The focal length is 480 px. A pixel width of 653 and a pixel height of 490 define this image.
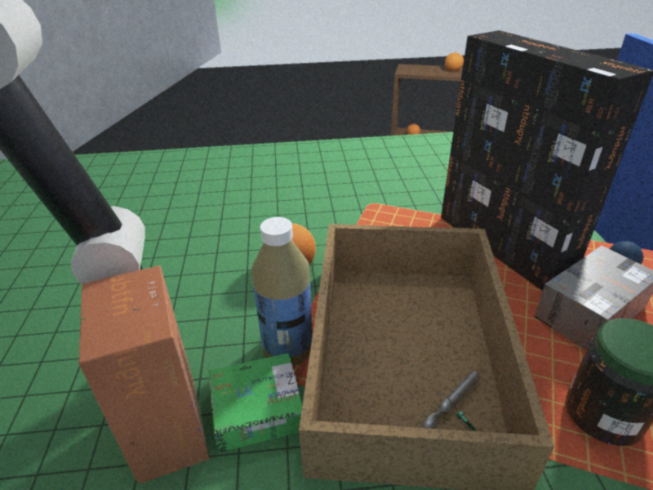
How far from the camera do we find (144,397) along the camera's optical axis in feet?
1.22

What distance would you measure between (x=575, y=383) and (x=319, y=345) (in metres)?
0.25

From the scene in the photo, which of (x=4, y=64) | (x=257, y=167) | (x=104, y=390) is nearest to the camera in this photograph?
(x=4, y=64)

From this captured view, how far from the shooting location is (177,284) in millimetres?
651

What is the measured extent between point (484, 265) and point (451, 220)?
18.7 centimetres

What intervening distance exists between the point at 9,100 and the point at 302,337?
33.4 centimetres

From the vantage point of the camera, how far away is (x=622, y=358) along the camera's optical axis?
403 millimetres

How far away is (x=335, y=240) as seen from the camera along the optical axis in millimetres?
624

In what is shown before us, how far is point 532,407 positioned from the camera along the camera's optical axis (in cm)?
39.9

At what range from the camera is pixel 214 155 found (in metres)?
0.97

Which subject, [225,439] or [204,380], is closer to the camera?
[225,439]

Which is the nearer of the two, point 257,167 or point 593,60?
point 593,60

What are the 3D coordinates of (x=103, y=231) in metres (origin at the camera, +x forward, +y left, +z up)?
(0.407, 0.190, 0.011)

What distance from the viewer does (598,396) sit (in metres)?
0.43

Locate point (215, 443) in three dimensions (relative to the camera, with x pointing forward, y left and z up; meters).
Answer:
(0.460, 0.107, -0.191)

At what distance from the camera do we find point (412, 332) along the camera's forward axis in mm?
567

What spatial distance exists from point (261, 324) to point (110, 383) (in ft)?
0.60
